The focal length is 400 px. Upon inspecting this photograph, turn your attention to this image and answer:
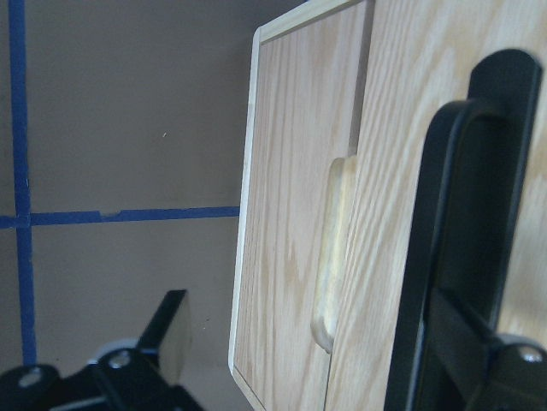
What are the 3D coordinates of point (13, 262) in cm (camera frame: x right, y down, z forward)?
(-20.7, 4.5, 30.9)

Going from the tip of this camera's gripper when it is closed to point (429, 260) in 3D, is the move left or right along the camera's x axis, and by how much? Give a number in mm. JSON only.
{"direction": "right", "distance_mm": 43}

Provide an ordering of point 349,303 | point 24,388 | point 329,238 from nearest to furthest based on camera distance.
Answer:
point 24,388
point 349,303
point 329,238

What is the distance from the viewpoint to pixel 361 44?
22.8 cm

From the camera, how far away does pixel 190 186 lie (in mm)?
361

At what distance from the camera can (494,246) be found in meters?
0.15

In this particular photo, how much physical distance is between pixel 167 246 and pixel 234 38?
0.20 metres

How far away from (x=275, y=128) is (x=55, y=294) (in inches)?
8.89

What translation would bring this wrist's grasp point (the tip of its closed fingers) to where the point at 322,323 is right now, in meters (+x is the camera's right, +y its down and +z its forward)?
(0.016, 0.039, 0.102)

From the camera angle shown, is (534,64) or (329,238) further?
(329,238)

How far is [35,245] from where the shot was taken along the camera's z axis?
0.31 meters

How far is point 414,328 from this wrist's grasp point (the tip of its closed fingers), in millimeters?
41

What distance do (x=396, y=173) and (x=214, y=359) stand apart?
0.970ft

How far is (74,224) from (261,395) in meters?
0.21

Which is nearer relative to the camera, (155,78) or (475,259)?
(475,259)

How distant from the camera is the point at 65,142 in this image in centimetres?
31.0

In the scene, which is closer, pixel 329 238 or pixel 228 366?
pixel 329 238

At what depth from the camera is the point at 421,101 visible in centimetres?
18.7

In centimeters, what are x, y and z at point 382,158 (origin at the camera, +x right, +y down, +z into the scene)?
(5.3, -2.4, 20.8)

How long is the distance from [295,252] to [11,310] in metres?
0.23

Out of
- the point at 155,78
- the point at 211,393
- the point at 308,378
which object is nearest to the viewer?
the point at 308,378

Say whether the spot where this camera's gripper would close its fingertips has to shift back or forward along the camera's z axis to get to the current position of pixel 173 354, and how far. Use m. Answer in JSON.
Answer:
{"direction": "back", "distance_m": 0.036}

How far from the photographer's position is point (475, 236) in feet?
0.50

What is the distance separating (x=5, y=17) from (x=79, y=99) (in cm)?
7.0

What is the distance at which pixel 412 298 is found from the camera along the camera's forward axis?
15.3cm

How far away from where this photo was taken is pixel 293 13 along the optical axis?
0.30 metres

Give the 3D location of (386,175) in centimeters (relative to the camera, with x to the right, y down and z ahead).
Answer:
(5.4, -1.4, 20.5)
